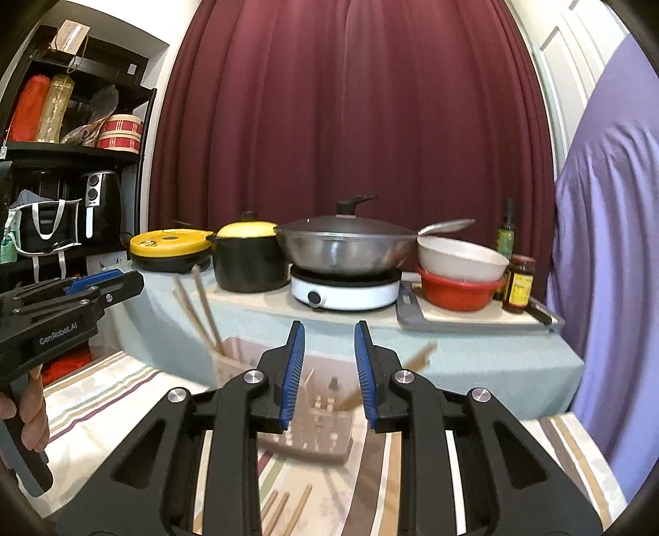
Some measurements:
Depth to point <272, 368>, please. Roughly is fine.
0.09 m
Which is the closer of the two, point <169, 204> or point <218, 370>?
point <218, 370>
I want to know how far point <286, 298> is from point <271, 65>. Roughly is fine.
1.02 m
